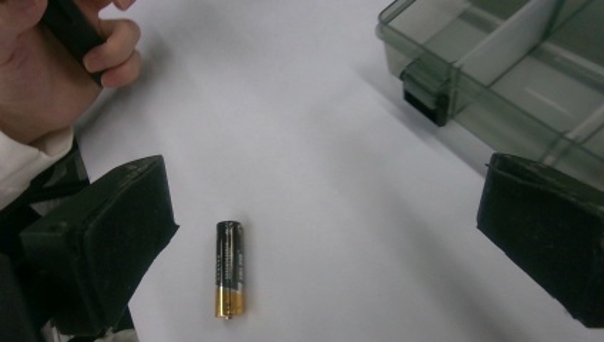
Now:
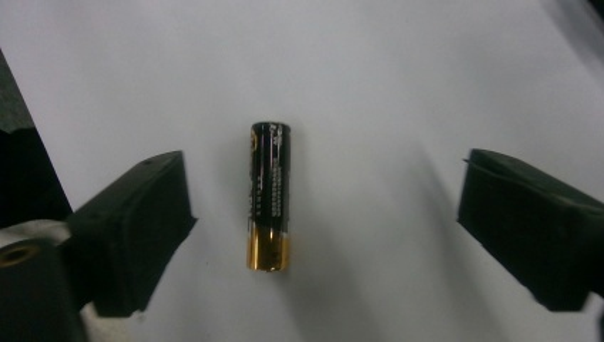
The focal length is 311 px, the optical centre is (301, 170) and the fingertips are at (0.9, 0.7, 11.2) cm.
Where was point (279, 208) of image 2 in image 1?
[230, 273]
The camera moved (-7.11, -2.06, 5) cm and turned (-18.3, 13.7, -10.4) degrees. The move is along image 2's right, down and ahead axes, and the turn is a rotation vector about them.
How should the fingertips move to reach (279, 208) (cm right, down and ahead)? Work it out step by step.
Match in image 1: (230, 273)
Lens distortion: small
Without the rotation = (230, 273) rotated by (18.3, -13.7, 10.4) degrees = (141, 153)
Parallax in x = 141 - 279 = -138 px
Pixels from centre = 141 - 301 = -160 px
Depth = (focal length · move right - pixels from centre · move ahead) / parallax = (311 · (-7.11) - (-160) · 5) / (-138) = (-2211.21 - (-800)) / (-138) = -1411.21 / (-138) = 10.2 cm
Right of the camera = (x - centre x) · depth / focal length = (279 - 301) · 10.2 / 311 = -0.7 cm
Down from the camera = (y - centre y) · depth / focal length = (208 - 170) · 10.2 / 311 = 1.2 cm
Offset = (right, down, depth) - fingertips = (-0.7, 1.2, 10.2) - (0.9, 0.7, 11.2) = (-1.6, 0.5, -1.0) cm
Between the fingers? yes
